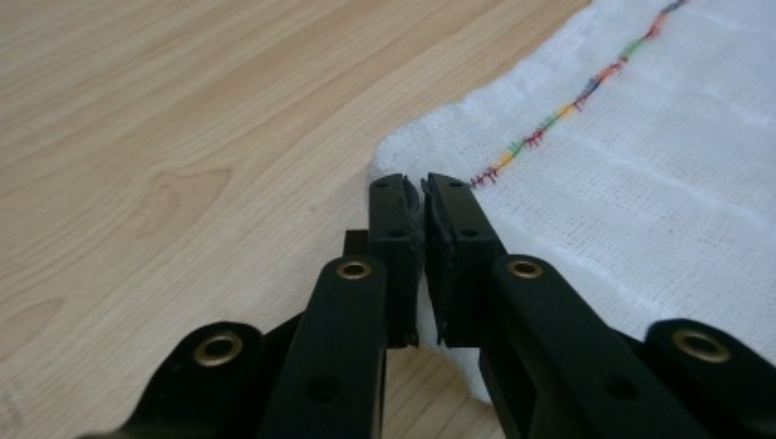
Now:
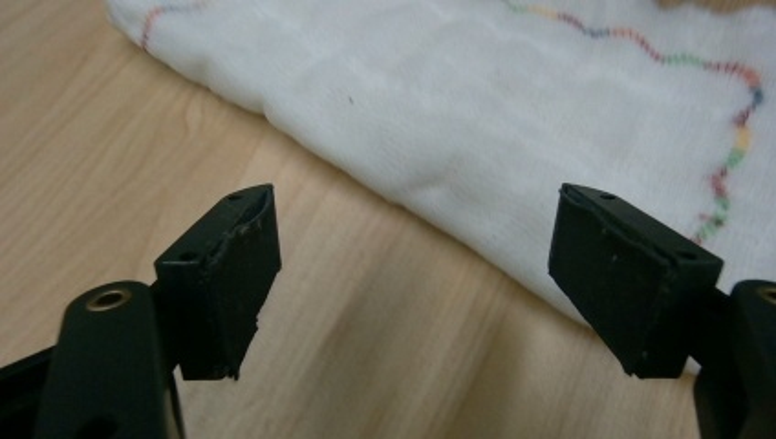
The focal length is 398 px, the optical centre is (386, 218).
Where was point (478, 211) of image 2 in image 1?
out of view
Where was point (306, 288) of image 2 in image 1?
out of view
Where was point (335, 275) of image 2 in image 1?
out of view
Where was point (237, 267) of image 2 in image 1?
on the gripper
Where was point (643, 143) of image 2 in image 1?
out of view
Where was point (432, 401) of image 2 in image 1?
out of view
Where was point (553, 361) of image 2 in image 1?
out of view
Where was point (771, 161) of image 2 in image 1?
out of view
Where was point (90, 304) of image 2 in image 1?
on the gripper
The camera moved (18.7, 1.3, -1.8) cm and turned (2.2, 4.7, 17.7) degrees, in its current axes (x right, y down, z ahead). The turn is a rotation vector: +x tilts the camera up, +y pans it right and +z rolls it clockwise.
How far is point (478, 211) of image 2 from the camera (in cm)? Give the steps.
In image 1: out of view, so can't triangulate
Estimated depth ~ 13.7 cm
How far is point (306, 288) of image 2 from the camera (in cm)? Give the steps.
In image 1: out of view, so can't triangulate
Estimated depth ~ 12.9 cm
